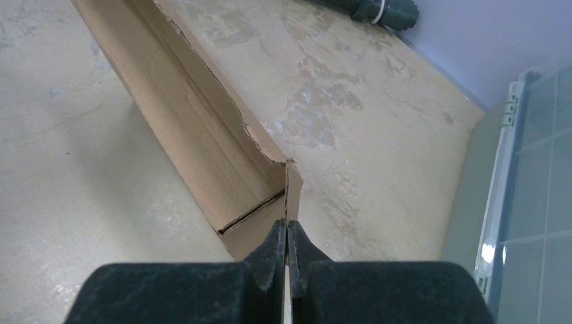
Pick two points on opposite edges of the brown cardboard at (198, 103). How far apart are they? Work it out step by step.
Real size ≈ 5.7 cm
Opposite edges: (154, 131), (230, 84)
Apparent size = √((230 − 154)² + (131 − 84)²) = 89 px
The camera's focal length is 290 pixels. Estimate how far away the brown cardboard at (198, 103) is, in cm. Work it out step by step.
Depth = focal length × real size / apparent size = 290 × 5.7 / 89 = 18.6 cm
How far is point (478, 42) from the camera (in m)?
0.480
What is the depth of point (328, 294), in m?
0.034
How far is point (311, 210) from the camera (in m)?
0.372
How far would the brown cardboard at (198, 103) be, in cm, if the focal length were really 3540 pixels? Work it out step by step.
Depth = focal length × real size / apparent size = 3540 × 5.7 / 89 = 226.7 cm
